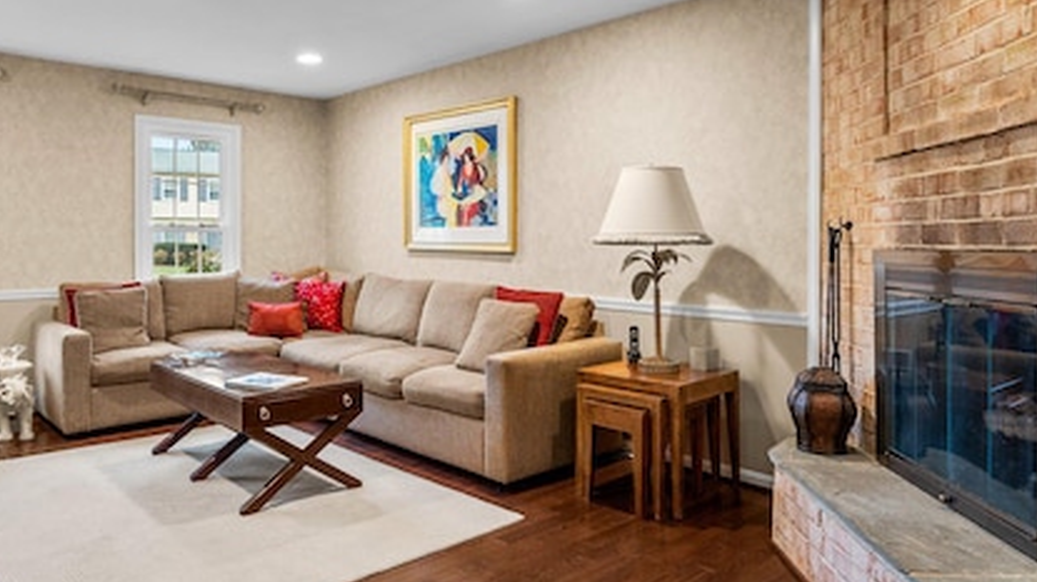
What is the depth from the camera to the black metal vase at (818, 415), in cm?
280.1
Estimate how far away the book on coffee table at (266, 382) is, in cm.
362.7
